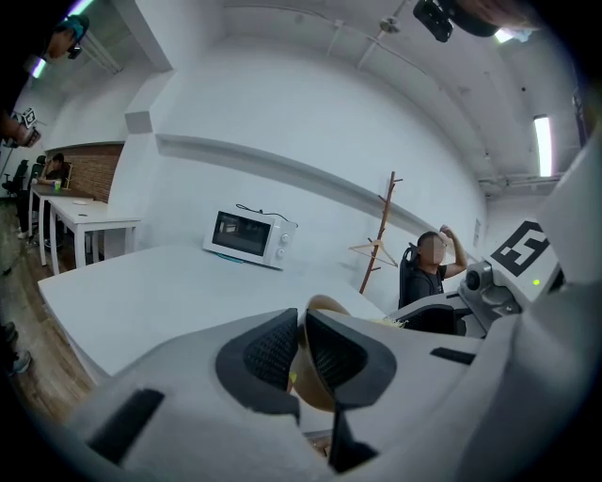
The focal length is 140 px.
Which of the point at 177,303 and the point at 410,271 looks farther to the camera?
the point at 410,271

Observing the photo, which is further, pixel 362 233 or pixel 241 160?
pixel 362 233

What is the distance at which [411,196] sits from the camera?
1.221 meters

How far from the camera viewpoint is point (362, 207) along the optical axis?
4.199ft

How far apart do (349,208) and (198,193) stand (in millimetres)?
1340

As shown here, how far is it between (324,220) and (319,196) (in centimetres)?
22.0

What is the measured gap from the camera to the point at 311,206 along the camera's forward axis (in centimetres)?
119.8

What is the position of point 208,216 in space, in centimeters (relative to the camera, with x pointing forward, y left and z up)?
(105.9, 78.0, 19.6)

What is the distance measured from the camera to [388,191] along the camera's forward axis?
3.805ft

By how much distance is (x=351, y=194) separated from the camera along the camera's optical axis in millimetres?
1243

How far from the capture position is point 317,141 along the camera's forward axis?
999mm

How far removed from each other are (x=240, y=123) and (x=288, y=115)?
390 millimetres

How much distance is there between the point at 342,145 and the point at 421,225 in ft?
4.315

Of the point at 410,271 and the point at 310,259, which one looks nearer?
the point at 410,271

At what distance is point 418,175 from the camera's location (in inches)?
47.76

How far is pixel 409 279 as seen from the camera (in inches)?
32.28

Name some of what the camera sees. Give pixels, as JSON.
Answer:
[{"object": "bowl", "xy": [326, 304]}]

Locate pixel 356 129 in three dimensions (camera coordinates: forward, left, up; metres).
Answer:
(1.037, -0.501, 1.000)
